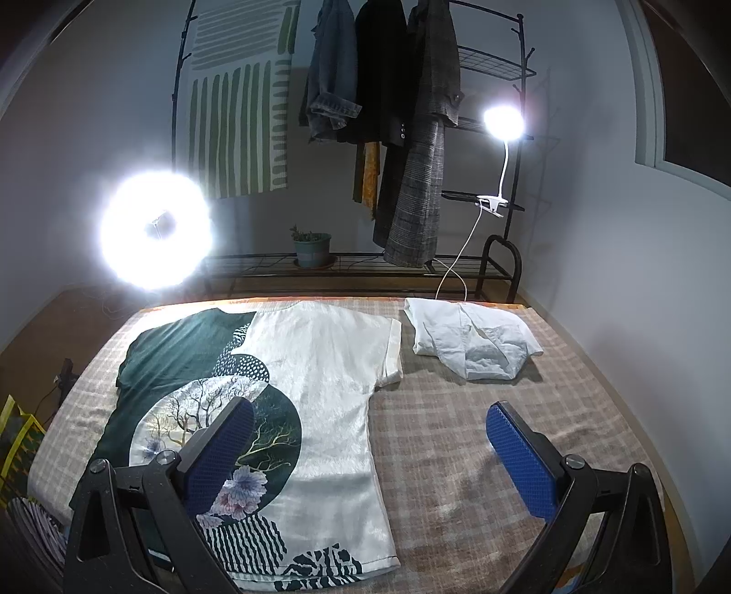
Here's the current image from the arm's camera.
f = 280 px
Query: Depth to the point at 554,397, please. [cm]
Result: 40.6 cm
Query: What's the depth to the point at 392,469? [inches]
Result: 12.2 in
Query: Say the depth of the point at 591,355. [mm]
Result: 905 mm
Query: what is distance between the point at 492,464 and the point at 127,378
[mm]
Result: 621 mm
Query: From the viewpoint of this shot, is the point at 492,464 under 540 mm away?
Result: Yes
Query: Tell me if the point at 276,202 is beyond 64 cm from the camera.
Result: Yes
